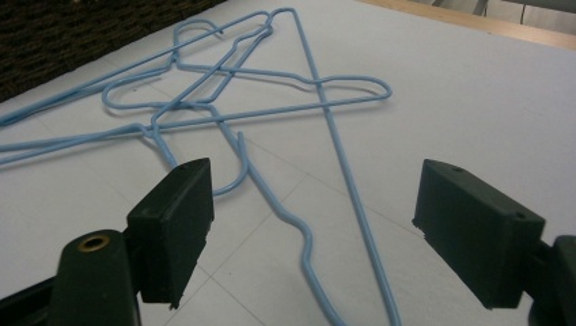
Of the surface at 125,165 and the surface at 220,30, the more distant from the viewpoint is the surface at 220,30.
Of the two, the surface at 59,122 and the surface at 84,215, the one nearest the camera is the surface at 84,215.
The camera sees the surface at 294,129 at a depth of 9.5 inches.
